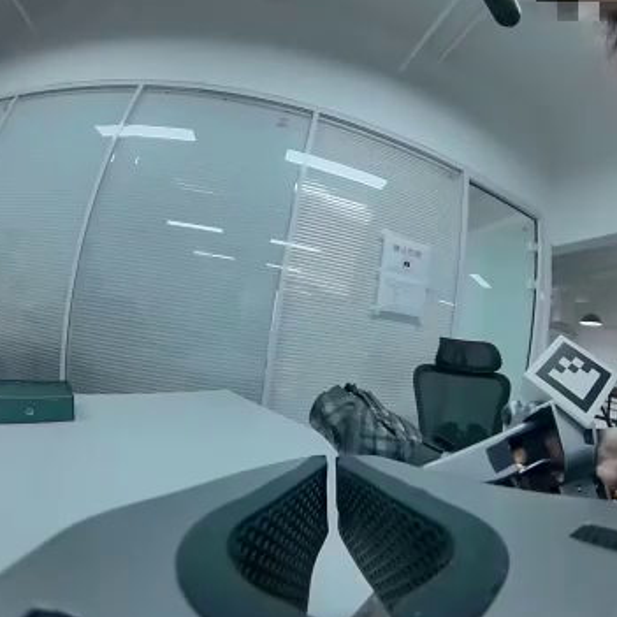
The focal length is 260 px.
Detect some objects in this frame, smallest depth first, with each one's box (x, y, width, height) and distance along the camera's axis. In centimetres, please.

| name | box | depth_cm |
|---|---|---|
| plaid fabric bag | [309, 383, 113, 78] | 23.4 |
| black office chair | [413, 338, 99, 114] | 114.2 |

